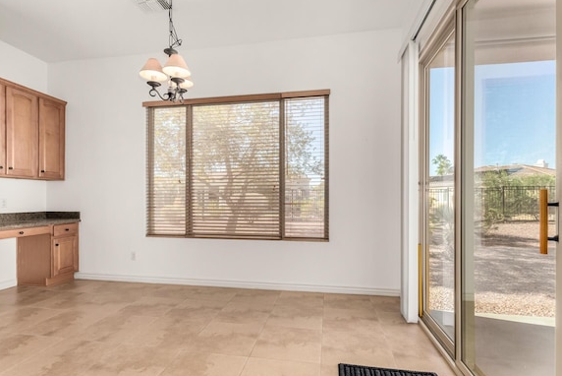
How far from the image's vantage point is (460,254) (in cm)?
207

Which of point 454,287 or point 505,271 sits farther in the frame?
point 454,287

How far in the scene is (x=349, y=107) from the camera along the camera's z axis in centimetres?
384

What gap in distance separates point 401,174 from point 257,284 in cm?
226

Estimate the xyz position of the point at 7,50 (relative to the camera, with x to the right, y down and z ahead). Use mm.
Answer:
(-3696, -1845, 4037)

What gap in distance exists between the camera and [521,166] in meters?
1.56

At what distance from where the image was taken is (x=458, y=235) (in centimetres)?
209

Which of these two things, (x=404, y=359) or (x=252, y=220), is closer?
(x=404, y=359)

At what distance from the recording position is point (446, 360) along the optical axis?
7.29 feet

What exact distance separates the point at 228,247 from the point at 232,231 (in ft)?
0.73

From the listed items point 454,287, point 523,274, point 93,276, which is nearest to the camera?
point 523,274

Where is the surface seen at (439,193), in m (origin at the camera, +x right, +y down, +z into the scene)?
(1.33, 0.05, 2.57)

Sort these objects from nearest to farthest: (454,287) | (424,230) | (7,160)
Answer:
(454,287) < (424,230) < (7,160)

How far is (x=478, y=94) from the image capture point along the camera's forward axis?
75.5 inches

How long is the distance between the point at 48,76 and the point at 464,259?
5.90 metres

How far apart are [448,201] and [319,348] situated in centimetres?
155

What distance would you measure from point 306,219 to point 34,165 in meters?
3.74

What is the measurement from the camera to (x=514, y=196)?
1.61 m

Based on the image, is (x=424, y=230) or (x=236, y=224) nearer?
(x=424, y=230)

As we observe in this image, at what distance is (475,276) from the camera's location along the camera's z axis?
1937mm

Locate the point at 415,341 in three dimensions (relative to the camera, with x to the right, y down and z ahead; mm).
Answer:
(1134, 1298, 2551)

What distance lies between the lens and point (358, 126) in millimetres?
3815

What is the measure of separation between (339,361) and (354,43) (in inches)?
139
